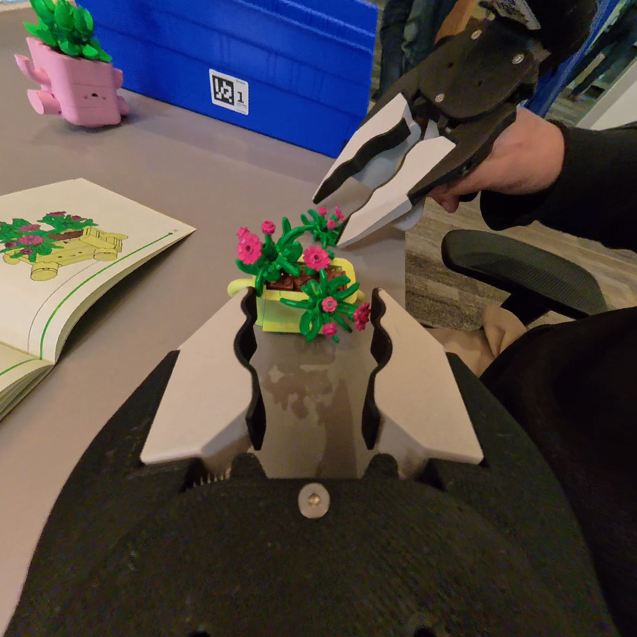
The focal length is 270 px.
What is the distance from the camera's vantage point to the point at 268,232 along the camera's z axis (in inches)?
5.44

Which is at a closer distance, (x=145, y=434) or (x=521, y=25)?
(x=145, y=434)

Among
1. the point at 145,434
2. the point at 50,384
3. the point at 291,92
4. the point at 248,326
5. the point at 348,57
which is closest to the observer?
the point at 145,434

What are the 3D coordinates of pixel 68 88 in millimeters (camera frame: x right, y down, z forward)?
(-204, -187, 217)

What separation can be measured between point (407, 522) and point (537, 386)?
8.39 inches

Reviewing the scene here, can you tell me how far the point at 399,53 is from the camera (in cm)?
142.2

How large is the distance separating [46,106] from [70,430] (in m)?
0.264

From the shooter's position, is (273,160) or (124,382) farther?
(273,160)

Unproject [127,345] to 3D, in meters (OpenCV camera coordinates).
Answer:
(-0.115, 0.016, 0.161)

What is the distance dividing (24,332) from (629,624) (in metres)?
0.319

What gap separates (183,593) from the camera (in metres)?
0.040

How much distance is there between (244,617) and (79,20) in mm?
358

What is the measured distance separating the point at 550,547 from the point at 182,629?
6.1 cm

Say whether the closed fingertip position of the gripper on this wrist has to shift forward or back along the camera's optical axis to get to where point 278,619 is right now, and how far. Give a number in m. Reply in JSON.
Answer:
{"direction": "back", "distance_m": 0.115}

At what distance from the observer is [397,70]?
143.5 cm

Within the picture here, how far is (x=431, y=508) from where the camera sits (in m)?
0.049

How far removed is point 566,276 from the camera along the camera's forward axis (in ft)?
1.159

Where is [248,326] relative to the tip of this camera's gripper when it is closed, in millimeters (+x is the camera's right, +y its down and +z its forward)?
(-27, 18, -49)

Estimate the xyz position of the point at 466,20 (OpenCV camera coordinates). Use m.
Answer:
(0.976, -1.964, 1.761)

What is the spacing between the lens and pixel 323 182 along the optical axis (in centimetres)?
23.1

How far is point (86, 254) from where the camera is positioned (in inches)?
6.46

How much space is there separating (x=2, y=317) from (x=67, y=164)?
158 mm

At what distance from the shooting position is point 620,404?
16.0cm

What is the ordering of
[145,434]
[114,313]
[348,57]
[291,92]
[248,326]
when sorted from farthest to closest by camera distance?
[291,92], [348,57], [114,313], [248,326], [145,434]

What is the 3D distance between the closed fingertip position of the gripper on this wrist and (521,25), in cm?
19.4

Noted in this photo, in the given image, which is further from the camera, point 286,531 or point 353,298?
point 353,298

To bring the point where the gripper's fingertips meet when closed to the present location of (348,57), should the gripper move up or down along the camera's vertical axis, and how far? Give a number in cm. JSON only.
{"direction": "up", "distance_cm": 22.3}
